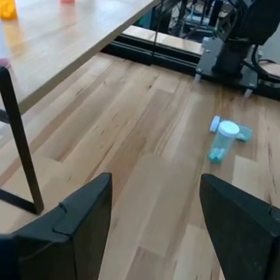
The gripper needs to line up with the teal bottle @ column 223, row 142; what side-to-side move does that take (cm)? 10.7 to the right
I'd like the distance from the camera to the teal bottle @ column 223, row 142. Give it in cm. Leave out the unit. 34.6
